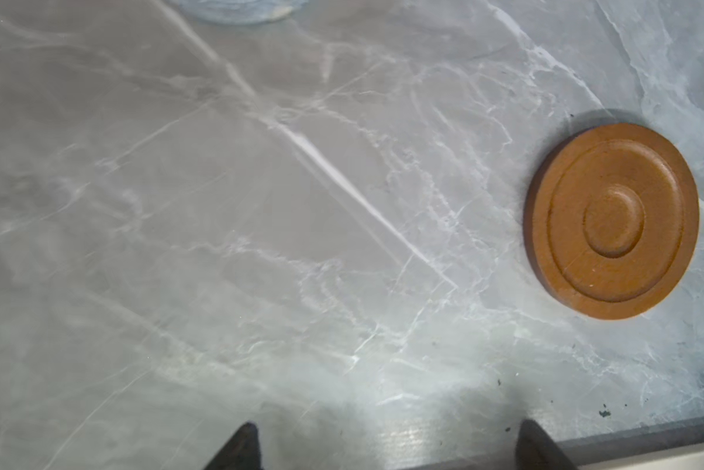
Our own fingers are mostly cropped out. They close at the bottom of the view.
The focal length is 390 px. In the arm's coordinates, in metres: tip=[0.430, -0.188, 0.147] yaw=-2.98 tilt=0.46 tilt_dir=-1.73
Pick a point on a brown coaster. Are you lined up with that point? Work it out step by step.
Brown coaster: pixel (611, 220)
Spot straight below the gripper: (350, 308)
Error right in the image ≈ 0.158 m
Error up in the image ≈ 0.046 m
Image right, in the arm's axes = (cos(yaw), sin(yaw)) = (cos(-2.98), sin(-2.98)) = (-0.987, -0.161)
Image up, in the arm's axes = (-sin(yaw), cos(yaw)) = (0.161, -0.987)
Move = error right · image right + error up · image up = 0.158 · (-0.987, -0.161) + 0.046 · (0.161, -0.987) = (-0.149, -0.071) m
Goal = tip + move = (0.430, -0.188) + (-0.149, -0.071) = (0.281, -0.259) m
Distance to move = √((-0.149)² + (-0.071)²) = 0.165 m
Lined up (within 0.02 m)? 0.165 ≥ 0.02, so no
